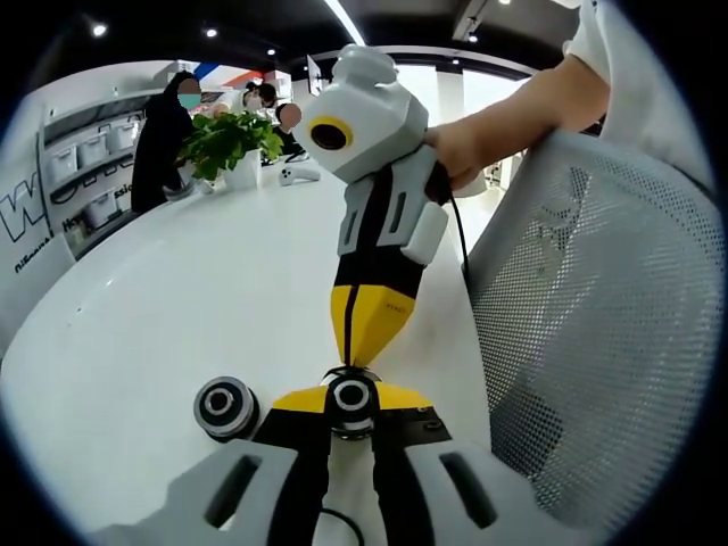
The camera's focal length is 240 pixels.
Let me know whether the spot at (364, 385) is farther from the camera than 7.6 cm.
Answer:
Yes
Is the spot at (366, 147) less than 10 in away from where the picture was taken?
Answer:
Yes
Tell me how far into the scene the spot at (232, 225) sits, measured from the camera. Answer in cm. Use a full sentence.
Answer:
Relative to the camera, the spot at (232, 225) sits at a depth of 40.7 cm.
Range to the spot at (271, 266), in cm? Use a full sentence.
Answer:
From the lens, the spot at (271, 266) is about 27.3 cm away.
